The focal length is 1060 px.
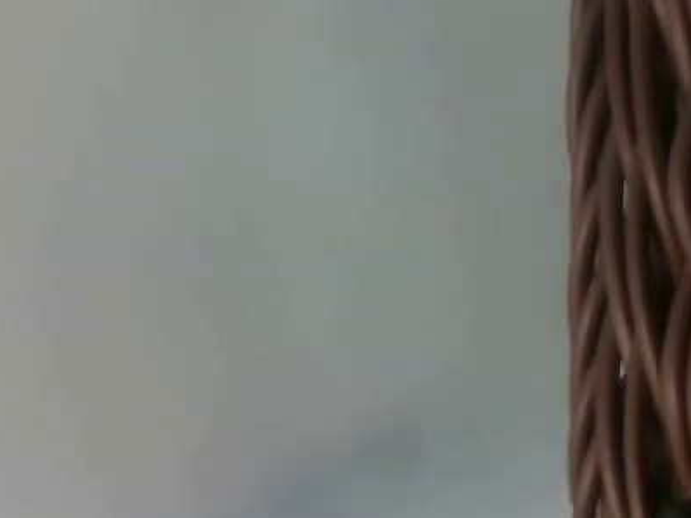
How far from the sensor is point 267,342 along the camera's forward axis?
0.887 ft

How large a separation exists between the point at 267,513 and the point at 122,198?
90 mm

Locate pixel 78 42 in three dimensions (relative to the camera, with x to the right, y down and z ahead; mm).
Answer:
(-61, -49, 246)

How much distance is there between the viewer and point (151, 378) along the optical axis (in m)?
0.260

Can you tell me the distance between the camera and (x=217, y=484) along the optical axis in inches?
10.58

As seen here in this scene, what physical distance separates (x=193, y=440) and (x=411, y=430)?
61 mm

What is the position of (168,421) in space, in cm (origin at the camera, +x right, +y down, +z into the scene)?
(-4.4, 4.0, 26.2)

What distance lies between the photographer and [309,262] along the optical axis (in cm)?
27.3

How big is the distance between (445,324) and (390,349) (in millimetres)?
18

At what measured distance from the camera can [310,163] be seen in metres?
0.271

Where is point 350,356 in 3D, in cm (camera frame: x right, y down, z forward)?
(0.1, 2.6, 28.0)

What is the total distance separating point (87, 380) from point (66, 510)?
0.104ft

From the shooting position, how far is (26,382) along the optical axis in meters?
0.248

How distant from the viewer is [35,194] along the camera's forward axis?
0.245 m

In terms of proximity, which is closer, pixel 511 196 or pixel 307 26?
pixel 307 26

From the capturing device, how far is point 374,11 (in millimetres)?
274

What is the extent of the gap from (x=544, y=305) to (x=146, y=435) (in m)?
0.118

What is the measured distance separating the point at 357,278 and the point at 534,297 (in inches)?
2.18

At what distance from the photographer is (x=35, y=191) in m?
0.245

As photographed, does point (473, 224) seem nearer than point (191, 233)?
No
